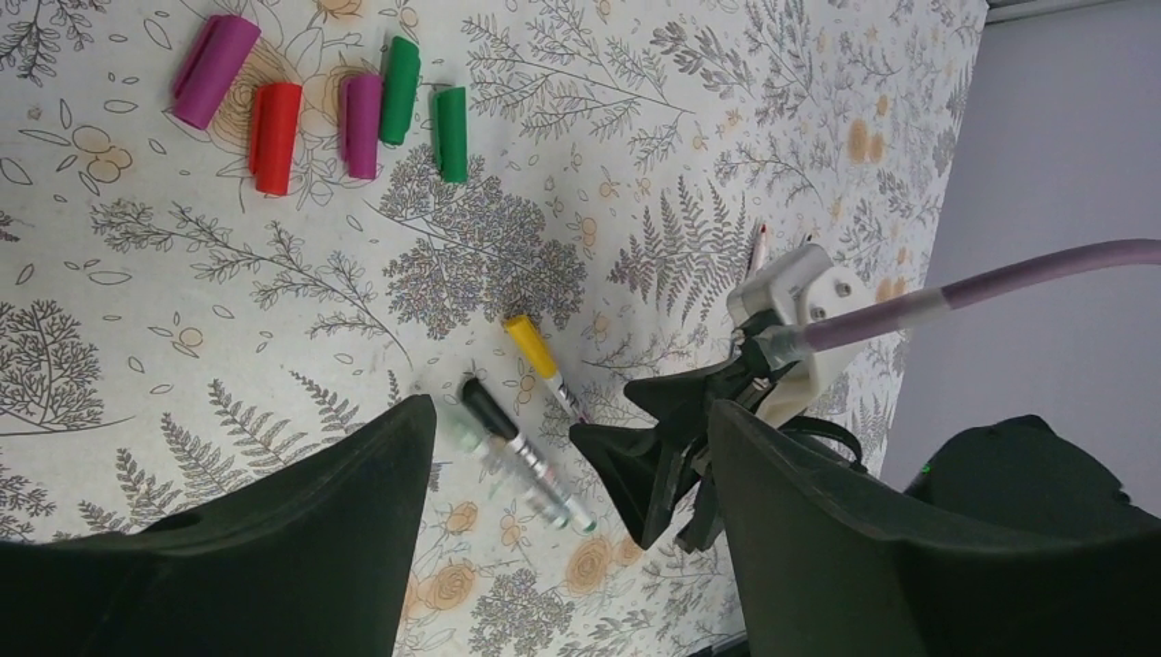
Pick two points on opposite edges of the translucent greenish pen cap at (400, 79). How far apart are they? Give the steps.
Real size ≈ 4.3 cm
Edge pixels: (394, 144), (405, 40)
Size in pixels = √((405 - 394)² + (144 - 40)²) = 105 px
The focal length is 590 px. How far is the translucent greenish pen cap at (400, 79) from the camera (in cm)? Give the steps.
Distance from the camera = focal length · real size / size in pixels = 590 · 4.3 / 105 = 24.2 cm
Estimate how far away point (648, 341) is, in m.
0.392
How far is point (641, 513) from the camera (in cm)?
30.5
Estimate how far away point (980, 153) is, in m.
0.719
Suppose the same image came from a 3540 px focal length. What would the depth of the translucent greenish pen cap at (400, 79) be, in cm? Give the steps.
Distance from the camera = focal length · real size / size in pixels = 3540 · 4.3 / 105 = 145.0 cm
